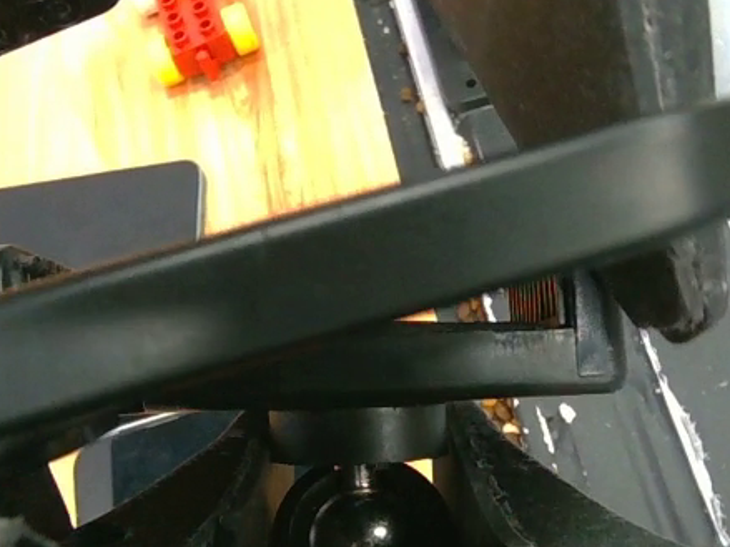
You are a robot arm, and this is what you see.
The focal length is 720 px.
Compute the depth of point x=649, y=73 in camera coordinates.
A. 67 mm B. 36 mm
A
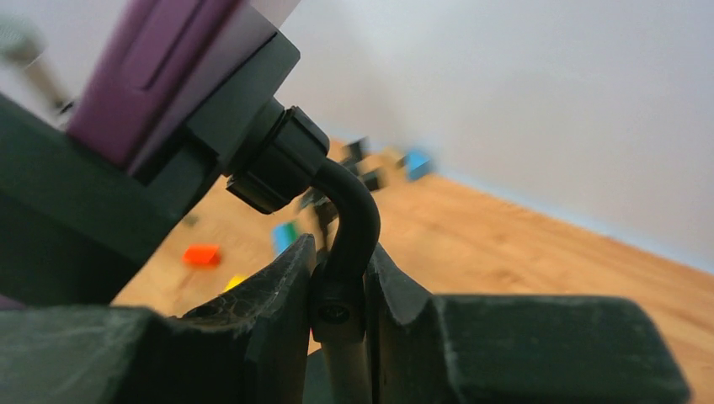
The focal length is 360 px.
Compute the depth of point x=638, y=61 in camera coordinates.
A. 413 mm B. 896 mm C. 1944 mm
A
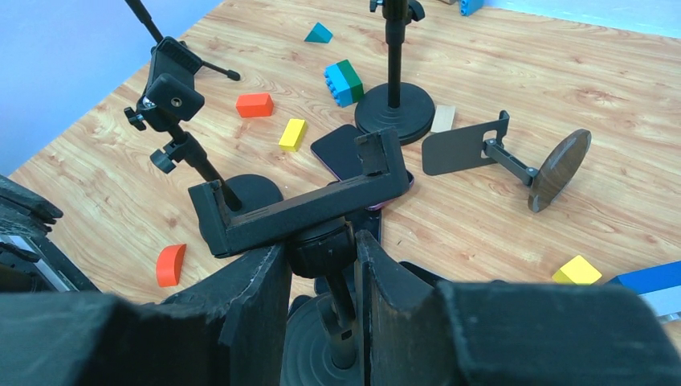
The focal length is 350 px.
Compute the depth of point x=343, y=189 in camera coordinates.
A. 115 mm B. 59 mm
A
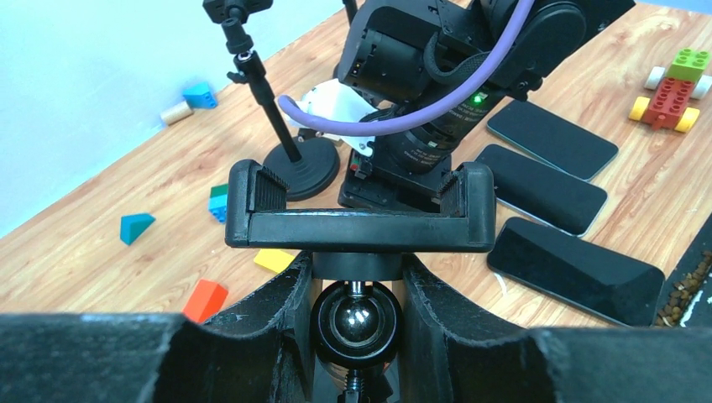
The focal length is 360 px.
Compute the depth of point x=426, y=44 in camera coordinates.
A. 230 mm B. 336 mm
A
